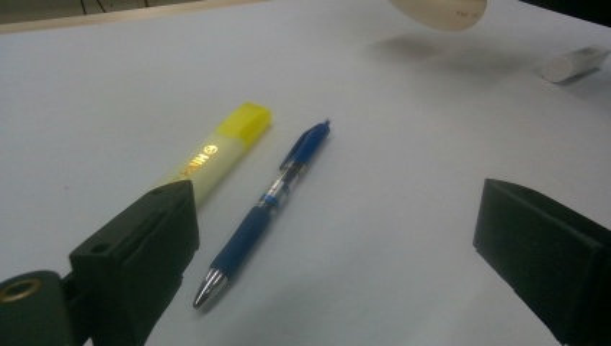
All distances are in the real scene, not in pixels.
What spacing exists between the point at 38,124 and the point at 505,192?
27.1 cm

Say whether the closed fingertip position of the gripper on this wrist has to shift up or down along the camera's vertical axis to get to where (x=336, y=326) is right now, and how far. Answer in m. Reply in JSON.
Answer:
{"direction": "down", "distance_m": 0.059}

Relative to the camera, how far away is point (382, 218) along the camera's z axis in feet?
0.58

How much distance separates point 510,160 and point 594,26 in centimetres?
40.4

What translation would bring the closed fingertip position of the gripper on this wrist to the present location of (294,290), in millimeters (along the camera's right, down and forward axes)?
(-15, 47, 31)

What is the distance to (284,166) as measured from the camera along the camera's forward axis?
191mm

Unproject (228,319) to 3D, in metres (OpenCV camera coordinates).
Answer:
(-0.033, 0.062, 0.133)

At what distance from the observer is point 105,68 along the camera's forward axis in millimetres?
269

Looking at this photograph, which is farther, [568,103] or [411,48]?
[411,48]

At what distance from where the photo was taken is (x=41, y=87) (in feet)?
0.80

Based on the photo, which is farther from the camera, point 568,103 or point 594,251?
point 568,103

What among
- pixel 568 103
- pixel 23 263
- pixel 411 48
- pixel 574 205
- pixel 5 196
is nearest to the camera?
pixel 23 263

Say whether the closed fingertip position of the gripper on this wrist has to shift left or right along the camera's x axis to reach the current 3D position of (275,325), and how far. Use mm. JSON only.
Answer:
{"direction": "left", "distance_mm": 22}

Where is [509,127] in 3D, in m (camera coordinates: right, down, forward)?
(0.165, -0.037, 0.252)

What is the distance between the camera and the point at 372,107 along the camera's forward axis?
25.7 centimetres

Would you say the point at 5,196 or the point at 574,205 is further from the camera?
the point at 574,205

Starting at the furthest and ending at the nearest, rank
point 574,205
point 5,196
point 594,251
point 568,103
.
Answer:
point 568,103 → point 574,205 → point 5,196 → point 594,251

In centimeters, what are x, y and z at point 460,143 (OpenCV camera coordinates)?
(11.5, -2.2, 23.2)

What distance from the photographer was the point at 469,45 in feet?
1.20

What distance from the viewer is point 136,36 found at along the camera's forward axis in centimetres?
31.7

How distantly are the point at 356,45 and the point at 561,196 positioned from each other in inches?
9.26

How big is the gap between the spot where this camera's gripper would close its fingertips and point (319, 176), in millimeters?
83

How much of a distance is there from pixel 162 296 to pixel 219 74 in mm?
239

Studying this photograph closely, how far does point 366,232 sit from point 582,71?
32.3cm

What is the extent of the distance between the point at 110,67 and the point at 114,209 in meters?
0.17

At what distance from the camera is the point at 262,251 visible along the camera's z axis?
6.19 inches

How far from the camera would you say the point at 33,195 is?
171 millimetres
